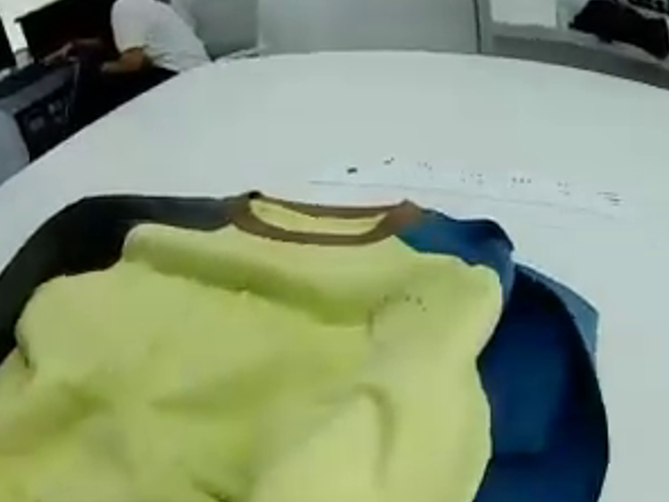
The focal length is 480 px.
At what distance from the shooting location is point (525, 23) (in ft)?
5.620

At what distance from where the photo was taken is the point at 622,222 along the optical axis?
15.94 inches

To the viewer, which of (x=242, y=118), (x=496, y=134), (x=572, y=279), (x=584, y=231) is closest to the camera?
(x=572, y=279)

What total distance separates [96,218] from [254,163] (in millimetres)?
266

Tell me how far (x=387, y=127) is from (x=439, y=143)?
9.8cm

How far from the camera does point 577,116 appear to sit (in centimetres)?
71.7

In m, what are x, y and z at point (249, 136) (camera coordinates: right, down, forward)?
(-0.121, -0.175, 0.699)

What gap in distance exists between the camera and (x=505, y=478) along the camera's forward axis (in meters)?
0.187

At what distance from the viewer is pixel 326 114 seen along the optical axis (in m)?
0.765

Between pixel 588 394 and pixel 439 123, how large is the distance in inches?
20.90

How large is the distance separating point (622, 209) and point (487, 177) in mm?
153

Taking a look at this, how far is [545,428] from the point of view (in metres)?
0.207

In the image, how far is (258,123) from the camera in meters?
0.767

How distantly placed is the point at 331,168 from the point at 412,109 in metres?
0.277

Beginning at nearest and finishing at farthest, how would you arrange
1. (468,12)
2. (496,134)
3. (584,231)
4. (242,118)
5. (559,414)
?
(559,414), (584,231), (496,134), (242,118), (468,12)

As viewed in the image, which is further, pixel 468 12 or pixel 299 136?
pixel 468 12

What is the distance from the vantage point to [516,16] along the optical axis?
1.717 m

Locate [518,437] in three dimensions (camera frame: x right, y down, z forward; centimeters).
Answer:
(9.2, 8.3, 20.4)

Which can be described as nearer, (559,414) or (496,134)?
(559,414)

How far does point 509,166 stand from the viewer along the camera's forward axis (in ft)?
1.717

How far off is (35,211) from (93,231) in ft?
1.111

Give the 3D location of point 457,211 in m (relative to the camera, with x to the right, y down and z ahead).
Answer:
(0.115, -0.039, 0.433)
